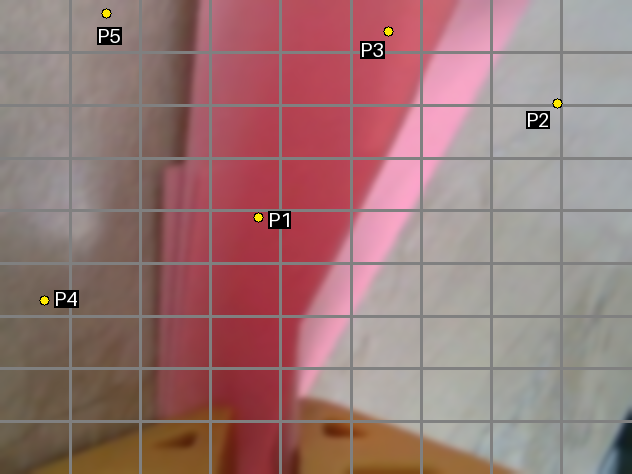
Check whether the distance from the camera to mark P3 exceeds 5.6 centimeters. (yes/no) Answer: Yes
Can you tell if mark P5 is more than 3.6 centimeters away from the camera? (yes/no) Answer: Yes
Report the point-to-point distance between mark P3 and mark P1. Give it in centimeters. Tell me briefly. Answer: Somewhere around 3.5 centimeters.
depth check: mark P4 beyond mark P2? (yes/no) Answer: No
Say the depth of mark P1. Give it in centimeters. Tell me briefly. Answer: 8.4 centimeters from the camera.
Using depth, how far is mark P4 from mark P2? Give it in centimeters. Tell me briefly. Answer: They're about 13.5 centimeters apart.
